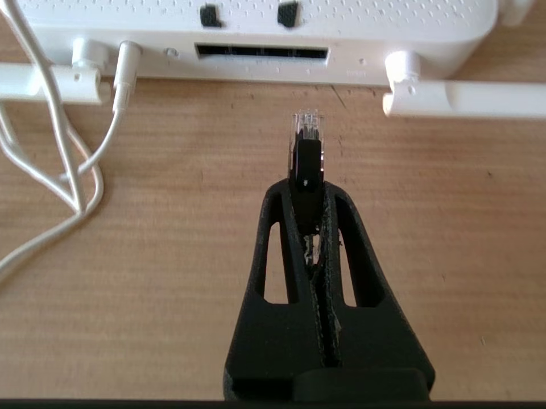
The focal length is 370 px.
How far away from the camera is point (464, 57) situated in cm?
17.3

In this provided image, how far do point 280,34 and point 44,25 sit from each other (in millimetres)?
102

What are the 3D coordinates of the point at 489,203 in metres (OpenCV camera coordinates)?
(0.106, -0.001, 0.179)

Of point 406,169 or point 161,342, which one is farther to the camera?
point 406,169

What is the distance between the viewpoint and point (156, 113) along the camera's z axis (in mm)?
190

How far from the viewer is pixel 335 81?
0.191 metres

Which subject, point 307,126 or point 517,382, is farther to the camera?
point 517,382

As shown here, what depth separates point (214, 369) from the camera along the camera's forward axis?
0.159 metres

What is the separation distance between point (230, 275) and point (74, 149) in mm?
102

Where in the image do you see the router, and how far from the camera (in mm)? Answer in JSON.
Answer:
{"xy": [262, 28], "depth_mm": 158}

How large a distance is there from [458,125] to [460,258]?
0.069 metres

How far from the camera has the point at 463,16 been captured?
0.160 m

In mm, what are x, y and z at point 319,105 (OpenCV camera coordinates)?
(24, -51, 192)

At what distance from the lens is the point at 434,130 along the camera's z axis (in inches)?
7.41

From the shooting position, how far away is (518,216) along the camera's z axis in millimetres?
177

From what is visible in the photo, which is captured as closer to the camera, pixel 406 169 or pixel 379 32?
pixel 379 32

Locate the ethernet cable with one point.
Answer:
(306,141)

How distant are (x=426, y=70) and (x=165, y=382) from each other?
0.188m

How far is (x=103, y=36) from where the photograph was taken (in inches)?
6.42
